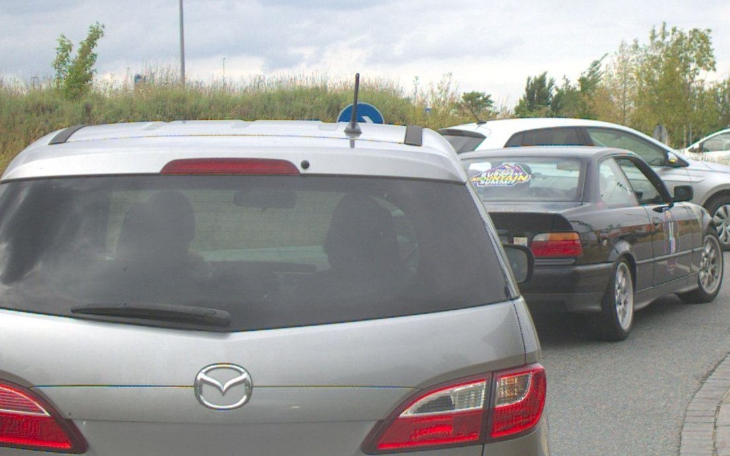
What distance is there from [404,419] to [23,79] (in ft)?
112

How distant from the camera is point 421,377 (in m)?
5.65

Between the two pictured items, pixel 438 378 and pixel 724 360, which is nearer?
pixel 438 378

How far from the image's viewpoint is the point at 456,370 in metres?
5.69

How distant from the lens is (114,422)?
5.57m

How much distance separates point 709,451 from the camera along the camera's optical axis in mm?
11449

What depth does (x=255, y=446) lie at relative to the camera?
564cm

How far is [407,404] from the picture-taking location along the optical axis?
18.5 ft

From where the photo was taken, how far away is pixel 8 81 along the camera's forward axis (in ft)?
126

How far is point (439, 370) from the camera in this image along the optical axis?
18.6ft

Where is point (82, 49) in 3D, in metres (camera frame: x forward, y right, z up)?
(35.31, -4.41, 2.77)

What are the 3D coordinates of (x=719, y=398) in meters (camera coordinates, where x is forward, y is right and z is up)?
(13.20, 2.06, -0.98)

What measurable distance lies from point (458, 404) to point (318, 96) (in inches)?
1120

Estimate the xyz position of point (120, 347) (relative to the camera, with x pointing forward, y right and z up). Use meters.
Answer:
(5.61, -0.60, -0.29)

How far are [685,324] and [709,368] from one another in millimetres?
2336

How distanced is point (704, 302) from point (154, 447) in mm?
12770

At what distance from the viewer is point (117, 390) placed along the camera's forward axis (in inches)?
222

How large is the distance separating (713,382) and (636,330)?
1.89 m

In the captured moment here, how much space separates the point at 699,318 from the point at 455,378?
39.0 ft
